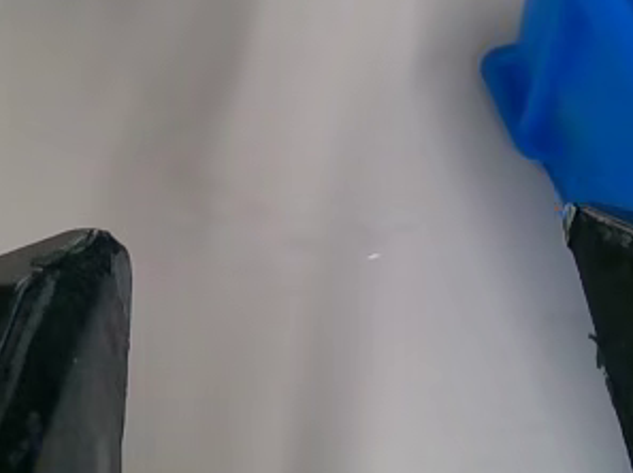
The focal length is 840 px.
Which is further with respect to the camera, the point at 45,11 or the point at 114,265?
the point at 45,11

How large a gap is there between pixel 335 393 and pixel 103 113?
0.135 m

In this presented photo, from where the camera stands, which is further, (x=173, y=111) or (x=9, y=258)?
(x=173, y=111)

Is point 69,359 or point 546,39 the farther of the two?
point 546,39

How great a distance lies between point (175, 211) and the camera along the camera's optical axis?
280 mm

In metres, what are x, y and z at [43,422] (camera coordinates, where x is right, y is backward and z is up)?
(-0.020, -0.062, -0.014)

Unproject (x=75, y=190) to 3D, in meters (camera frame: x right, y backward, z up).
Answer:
(-0.083, -0.285, 0.016)

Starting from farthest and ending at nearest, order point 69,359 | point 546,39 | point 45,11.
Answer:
1. point 45,11
2. point 546,39
3. point 69,359

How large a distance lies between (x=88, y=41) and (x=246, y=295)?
0.129 m

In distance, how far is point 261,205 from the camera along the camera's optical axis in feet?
0.923

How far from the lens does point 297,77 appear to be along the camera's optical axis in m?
0.308

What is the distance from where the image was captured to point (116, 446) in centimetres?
8.3

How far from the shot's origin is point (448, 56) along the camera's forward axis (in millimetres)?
310

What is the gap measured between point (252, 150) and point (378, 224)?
0.053m

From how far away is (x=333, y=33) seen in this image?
12.52 inches

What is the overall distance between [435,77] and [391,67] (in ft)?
0.056

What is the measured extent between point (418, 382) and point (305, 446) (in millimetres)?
38

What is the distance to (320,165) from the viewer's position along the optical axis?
0.947 ft

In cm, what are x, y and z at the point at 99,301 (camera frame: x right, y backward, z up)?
(-2.1, -8.0, -0.6)

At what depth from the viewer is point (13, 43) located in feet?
1.054

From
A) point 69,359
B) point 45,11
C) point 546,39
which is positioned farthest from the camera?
point 45,11

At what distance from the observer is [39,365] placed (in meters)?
0.065

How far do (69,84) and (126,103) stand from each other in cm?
2.6
